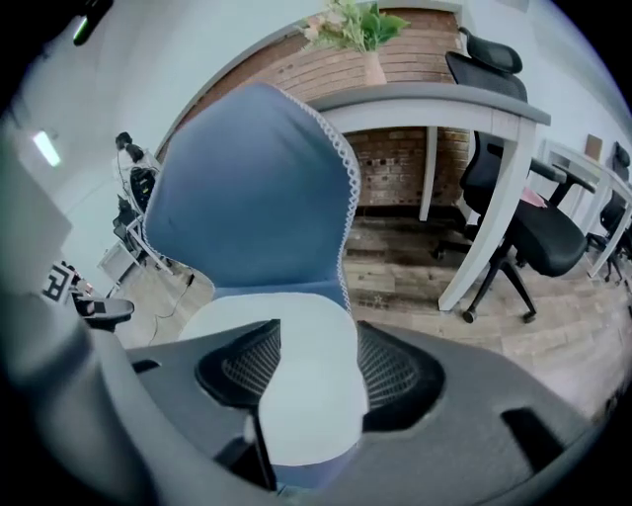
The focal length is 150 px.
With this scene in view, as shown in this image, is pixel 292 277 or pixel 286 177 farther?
pixel 292 277

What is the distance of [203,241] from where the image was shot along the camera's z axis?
0.271 m

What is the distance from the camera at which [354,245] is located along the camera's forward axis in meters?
0.986

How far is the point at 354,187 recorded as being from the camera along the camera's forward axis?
15.7 centimetres

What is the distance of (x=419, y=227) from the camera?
937mm

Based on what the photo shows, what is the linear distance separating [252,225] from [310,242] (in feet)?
0.342

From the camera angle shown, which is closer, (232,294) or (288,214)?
(288,214)

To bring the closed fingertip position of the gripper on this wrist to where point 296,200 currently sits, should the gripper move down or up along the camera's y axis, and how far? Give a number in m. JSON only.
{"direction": "up", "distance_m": 0.123}

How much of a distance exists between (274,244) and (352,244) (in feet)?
2.628

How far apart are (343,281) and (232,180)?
10.95 inches

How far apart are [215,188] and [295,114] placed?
174 millimetres

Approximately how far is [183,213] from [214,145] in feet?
0.497

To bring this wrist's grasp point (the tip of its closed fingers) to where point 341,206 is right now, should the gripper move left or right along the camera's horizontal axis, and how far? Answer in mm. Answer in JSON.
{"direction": "right", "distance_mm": 36}

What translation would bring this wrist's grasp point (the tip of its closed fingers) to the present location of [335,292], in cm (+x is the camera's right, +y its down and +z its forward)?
(4.1, 3.3, 18.7)

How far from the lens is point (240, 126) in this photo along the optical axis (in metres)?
0.178

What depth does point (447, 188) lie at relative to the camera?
0.805 m

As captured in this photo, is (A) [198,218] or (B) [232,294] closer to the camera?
(A) [198,218]

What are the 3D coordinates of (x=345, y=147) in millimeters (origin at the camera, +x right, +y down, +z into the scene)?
(28, -106, 137)

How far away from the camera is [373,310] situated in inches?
25.55

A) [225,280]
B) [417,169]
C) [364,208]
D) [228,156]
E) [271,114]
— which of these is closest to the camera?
[271,114]

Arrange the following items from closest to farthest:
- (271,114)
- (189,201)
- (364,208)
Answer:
(271,114) → (189,201) → (364,208)

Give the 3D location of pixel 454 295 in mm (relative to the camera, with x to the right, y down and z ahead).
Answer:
(526, 175, 444)

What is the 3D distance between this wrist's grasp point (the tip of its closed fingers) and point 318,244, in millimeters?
158

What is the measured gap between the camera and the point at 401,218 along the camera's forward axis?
41.43 inches

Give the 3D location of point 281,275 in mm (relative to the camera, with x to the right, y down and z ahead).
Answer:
(-78, 55, 313)

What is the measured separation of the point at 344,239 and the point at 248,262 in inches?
7.95

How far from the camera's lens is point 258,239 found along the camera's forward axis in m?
0.258
